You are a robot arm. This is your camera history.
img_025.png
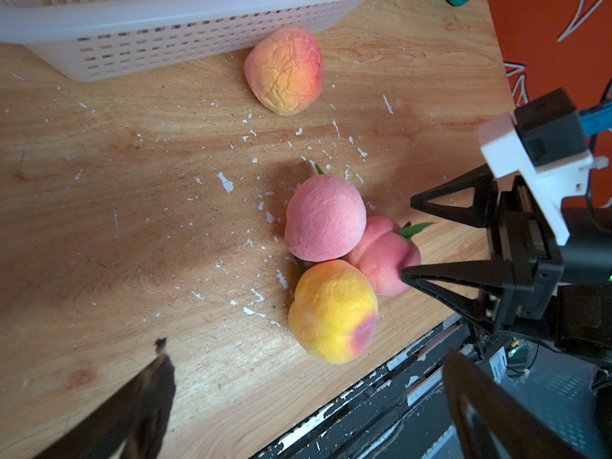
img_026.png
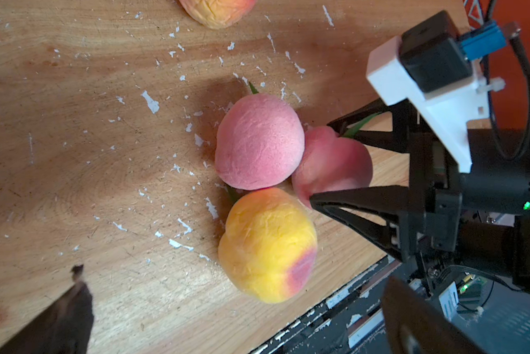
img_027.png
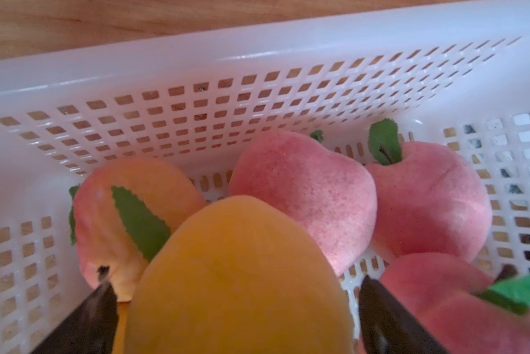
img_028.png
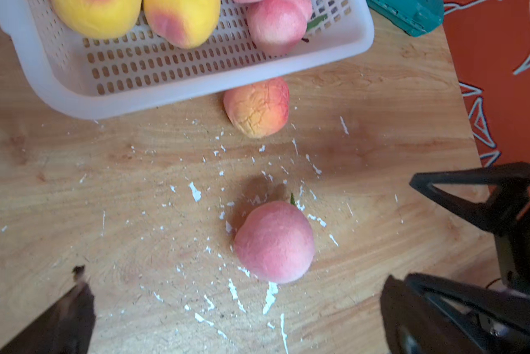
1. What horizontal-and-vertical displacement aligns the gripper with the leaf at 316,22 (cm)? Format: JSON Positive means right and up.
{"right_cm": 11.7, "up_cm": 5.1}
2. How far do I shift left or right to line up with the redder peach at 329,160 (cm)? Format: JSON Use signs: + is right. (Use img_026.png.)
{"right_cm": 8.9}
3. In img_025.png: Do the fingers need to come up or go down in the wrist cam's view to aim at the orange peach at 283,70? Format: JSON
{"estimate": "up"}
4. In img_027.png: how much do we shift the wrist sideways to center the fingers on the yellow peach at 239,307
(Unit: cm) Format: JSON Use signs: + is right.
{"right_cm": 0.3}
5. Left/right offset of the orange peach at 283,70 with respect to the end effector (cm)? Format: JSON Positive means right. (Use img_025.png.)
{"right_cm": -1.3}
